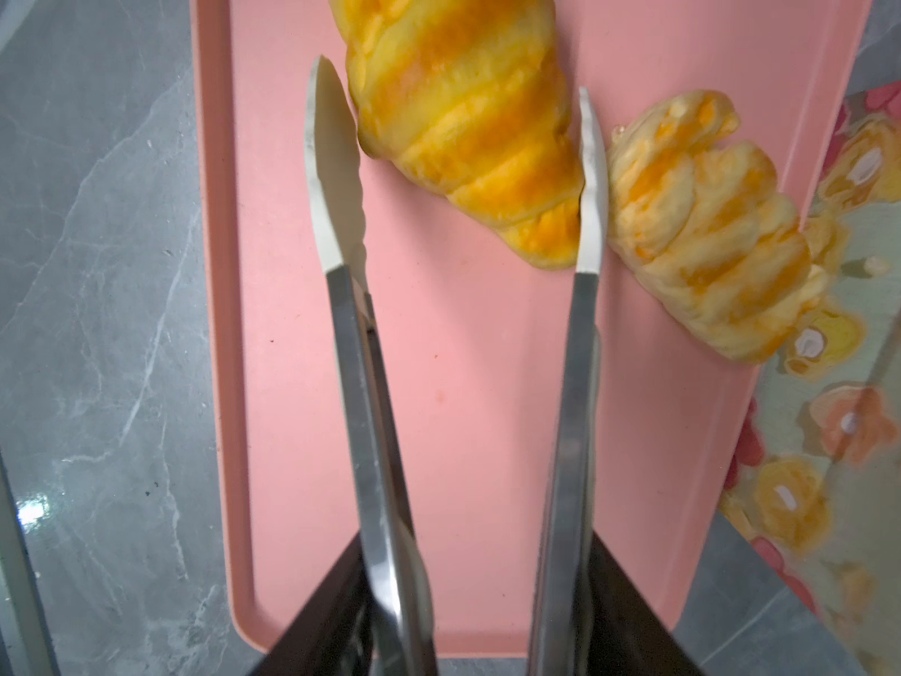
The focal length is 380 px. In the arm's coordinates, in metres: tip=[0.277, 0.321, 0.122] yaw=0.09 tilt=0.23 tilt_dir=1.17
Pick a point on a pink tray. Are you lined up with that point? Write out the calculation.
Pink tray: pixel (471, 313)
Going straight down, the gripper lands at: (445, 374)
Offset right in the picture ≈ 0.014 m
Offset up in the picture ≈ 0.030 m
Picture right, in the arm's axes = (cos(yaw), sin(yaw)) = (cos(0.09), sin(0.09)) = (0.996, 0.090)
Picture up, in the arm's axes = (-sin(yaw), cos(yaw)) = (-0.090, 0.996)
Move = offset right · picture right + offset up · picture up = 0.014 · (0.996, 0.090) + 0.030 · (-0.090, 0.996) = (0.011, 0.031) m
Goal = tip + move = (0.277, 0.321) + (0.011, 0.031) = (0.288, 0.352) m
Length of the move = √(0.011² + 0.031²) = 0.033 m
Lined up (within 0.02 m)? 0.033 ≥ 0.02, so no
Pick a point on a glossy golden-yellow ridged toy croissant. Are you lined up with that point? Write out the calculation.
Glossy golden-yellow ridged toy croissant: pixel (708, 240)
Going straight down, the gripper lands at: (445, 374)
Offset right in the picture ≈ 0.098 m
Offset up in the picture ≈ 0.064 m
Picture right, in the arm's axes = (cos(yaw), sin(yaw)) = (cos(0.09), sin(0.09)) = (0.996, 0.090)
Picture up, in the arm's axes = (-sin(yaw), cos(yaw)) = (-0.090, 0.996)
Move = offset right · picture right + offset up · picture up = 0.098 · (0.996, 0.090) + 0.064 · (-0.090, 0.996) = (0.092, 0.073) m
Goal = tip + move = (0.277, 0.321) + (0.092, 0.073) = (0.369, 0.394) m
Length of the move = √(0.092² + 0.073²) = 0.117 m
Lined up (within 0.02 m)? 0.117 ≥ 0.02, so no
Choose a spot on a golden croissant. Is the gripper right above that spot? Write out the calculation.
Golden croissant: pixel (453, 69)
Going straight down, the gripper lands at: (445, 374)
Offset right in the picture ≈ 0.002 m
Offset up in the picture ≈ 0.115 m
Picture right, in the arm's axes = (cos(yaw), sin(yaw)) = (cos(0.09), sin(0.09)) = (0.996, 0.090)
Picture up, in the arm's axes = (-sin(yaw), cos(yaw)) = (-0.090, 0.996)
Move = offset right · picture right + offset up · picture up = 0.002 · (0.996, 0.090) + 0.115 · (-0.090, 0.996) = (-0.008, 0.115) m
Goal = tip + move = (0.277, 0.321) + (-0.008, 0.115) = (0.269, 0.436) m
Length of the move = √((-0.008)² + 0.115²) = 0.115 m
Lined up (within 0.02 m)? 0.115 ≥ 0.02, so no
